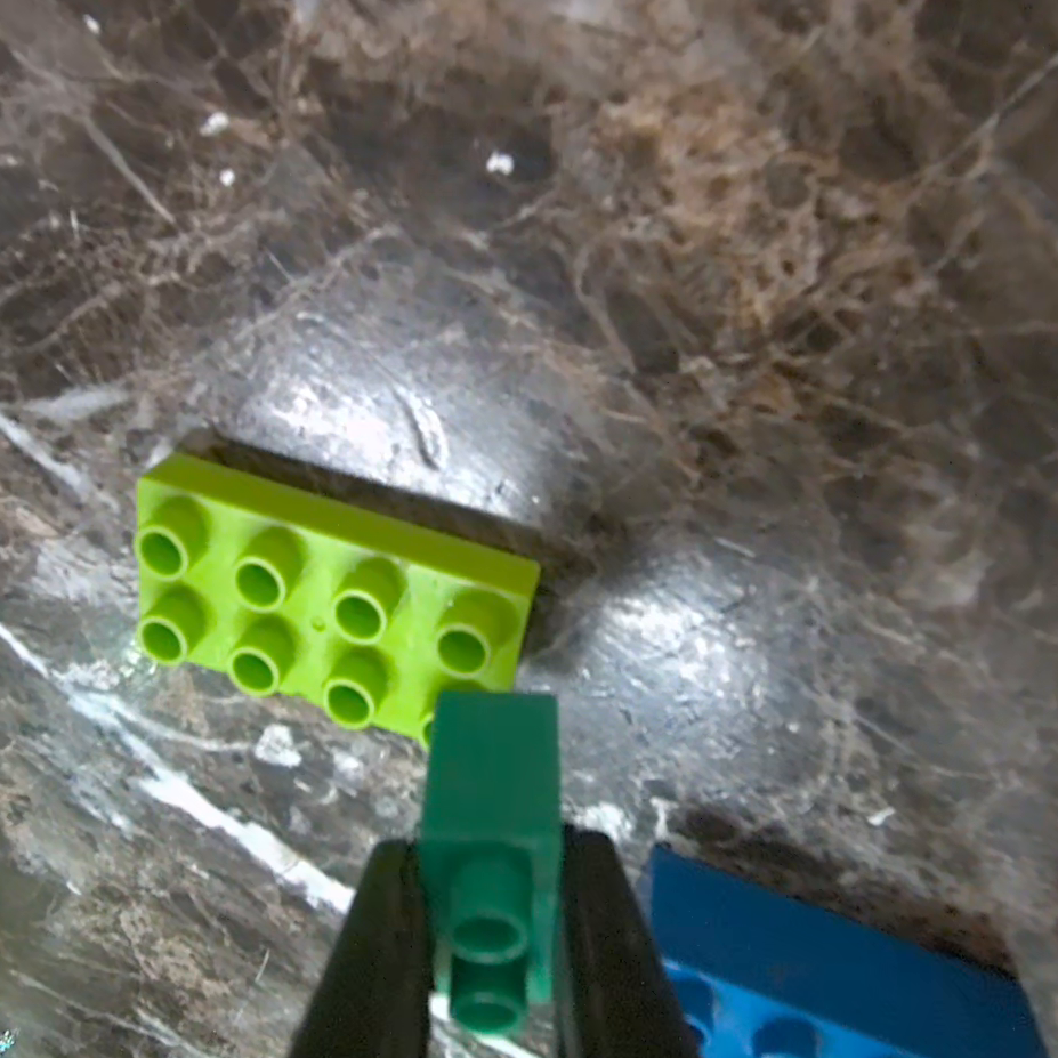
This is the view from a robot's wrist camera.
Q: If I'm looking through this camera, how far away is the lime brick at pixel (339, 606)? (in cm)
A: roughly 11.5 cm
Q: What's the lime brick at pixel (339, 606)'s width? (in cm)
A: roughly 3.1 cm
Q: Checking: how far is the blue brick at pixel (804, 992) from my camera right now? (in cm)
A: roughly 12.0 cm
